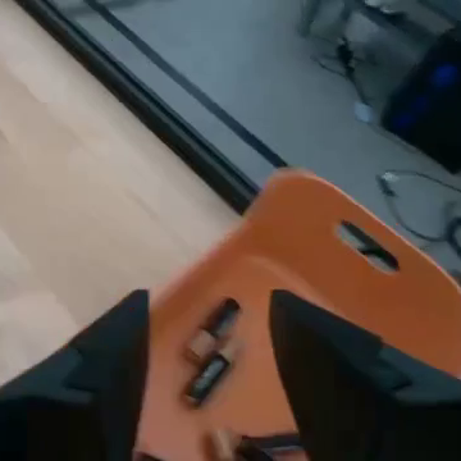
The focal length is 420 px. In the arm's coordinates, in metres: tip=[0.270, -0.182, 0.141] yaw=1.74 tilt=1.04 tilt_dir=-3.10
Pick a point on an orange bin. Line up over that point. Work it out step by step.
Orange bin: pixel (208, 348)
Where the gripper would land: (133, 435)
Offset right in the image ≈ 0.042 m
Offset up in the image ≈ 0.049 m
Image right, in the arm's axes = (cos(yaw), sin(yaw)) = (cos(1.74), sin(1.74)) = (-0.168, 0.986)
Image up, in the arm's axes = (-sin(yaw), cos(yaw)) = (-0.986, -0.168)
Move = offset right · image right + offset up · image up = 0.042 · (-0.168, 0.986) + 0.049 · (-0.986, -0.168) = (-0.055, 0.033) m
Goal = tip + move = (0.270, -0.182) + (-0.055, 0.033) = (0.215, -0.149) m
Length of the move = √((-0.055)² + 0.033²) = 0.064 m
Lined up to begin with (within 0.02 m)? 0.064 ≥ 0.02, so no
